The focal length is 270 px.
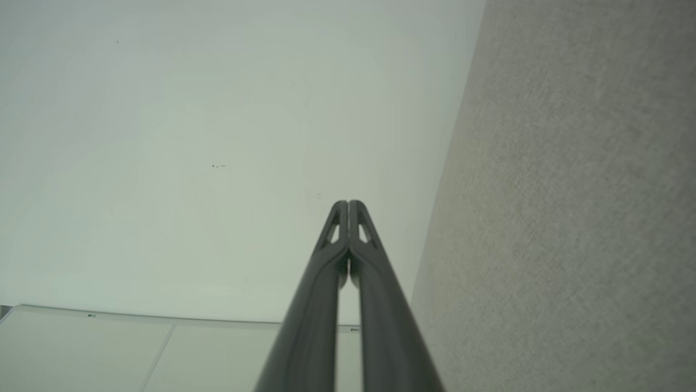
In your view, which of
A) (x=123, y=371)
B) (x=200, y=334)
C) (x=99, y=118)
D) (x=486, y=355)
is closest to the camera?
(x=486, y=355)

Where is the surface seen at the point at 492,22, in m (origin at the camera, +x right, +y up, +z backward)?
(0.151, 0.176, -0.267)

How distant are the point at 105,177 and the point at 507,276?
91.8 cm

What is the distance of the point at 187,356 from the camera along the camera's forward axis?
766mm

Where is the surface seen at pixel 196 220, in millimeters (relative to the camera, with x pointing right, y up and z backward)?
(-437, -82, -758)

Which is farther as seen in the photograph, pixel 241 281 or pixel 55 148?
pixel 241 281

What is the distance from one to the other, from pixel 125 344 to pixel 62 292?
48.2 centimetres

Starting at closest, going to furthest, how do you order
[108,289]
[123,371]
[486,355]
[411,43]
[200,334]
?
[486,355], [411,43], [123,371], [200,334], [108,289]

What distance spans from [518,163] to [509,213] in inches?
1.77

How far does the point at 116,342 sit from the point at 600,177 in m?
1.177

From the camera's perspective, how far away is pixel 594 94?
148 millimetres

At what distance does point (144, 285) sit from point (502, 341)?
1.156 m

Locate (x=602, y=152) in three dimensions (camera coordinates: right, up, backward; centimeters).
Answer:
(14.5, 2.3, -14.3)

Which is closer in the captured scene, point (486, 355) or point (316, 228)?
point (486, 355)

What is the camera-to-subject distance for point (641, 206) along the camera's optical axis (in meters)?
0.123

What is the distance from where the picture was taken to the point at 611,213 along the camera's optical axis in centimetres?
13.8

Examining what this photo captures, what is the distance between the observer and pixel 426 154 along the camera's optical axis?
62.0 cm

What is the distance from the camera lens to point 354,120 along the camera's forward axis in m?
0.578

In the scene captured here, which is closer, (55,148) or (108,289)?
(55,148)

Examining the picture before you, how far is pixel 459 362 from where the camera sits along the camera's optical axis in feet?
1.080

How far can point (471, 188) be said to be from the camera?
1.007 feet

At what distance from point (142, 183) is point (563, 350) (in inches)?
34.41

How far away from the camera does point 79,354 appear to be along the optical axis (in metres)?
0.721
